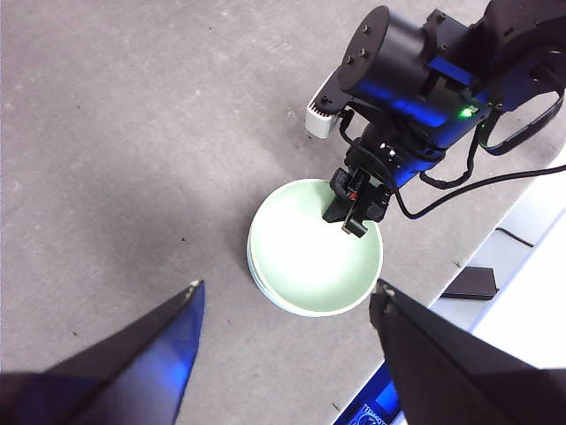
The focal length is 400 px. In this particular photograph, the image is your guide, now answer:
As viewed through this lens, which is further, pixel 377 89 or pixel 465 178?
pixel 465 178

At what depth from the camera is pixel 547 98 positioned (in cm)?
62.2

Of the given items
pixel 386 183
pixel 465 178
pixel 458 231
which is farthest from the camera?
pixel 458 231

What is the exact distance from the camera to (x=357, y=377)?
1.403 feet

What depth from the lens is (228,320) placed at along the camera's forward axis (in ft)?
1.448

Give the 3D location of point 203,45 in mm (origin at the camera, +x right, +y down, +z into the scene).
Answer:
(-130, -253, 610)

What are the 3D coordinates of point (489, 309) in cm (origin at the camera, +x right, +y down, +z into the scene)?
(24.1, 11.6, 48.6)

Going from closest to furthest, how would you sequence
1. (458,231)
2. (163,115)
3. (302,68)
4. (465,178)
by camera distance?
1. (465,178)
2. (458,231)
3. (163,115)
4. (302,68)

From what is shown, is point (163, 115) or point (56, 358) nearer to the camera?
point (56, 358)

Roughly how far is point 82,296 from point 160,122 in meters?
0.242

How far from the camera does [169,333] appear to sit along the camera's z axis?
0.099 metres

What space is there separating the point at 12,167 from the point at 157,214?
19.1cm

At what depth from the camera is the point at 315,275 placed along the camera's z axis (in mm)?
447

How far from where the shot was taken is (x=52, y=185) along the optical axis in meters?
0.491

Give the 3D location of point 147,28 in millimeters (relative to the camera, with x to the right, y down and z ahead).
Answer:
(-216, -280, 613)

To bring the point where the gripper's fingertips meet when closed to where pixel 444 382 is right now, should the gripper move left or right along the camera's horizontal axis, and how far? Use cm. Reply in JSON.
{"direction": "right", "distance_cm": 3.3}

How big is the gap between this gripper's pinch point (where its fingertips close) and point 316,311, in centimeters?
26.3

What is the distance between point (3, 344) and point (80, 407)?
44.5cm

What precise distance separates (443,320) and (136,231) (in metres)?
0.434

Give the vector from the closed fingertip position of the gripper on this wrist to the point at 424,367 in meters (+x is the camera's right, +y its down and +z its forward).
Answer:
(0.032, 0.009, -0.038)

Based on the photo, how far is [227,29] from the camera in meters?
0.627

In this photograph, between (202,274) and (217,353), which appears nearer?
(217,353)

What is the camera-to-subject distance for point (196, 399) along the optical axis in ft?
1.334

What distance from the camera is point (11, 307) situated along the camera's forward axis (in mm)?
429

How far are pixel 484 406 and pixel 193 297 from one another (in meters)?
0.077

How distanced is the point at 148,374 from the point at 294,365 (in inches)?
14.27

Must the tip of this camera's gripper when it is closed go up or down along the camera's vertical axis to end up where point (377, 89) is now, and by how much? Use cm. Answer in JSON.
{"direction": "up", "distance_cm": 11.7}
